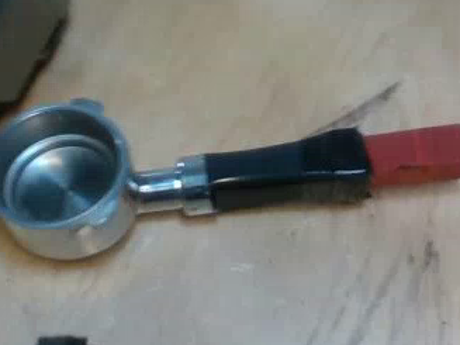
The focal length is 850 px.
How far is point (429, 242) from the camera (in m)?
0.380
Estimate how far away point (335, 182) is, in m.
0.368
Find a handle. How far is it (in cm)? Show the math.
Position in the image: (320, 169)
Edges: (208, 186), (368, 162)
Span in the image = √((368 − 208)² + (186 − 162)²) = 162 px
True span ≈ 7.0 cm
Depth = focal length × true span ÷ span in the image = 850 × 7.0 ÷ 162 = 36.7 cm
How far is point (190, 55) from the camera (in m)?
0.435
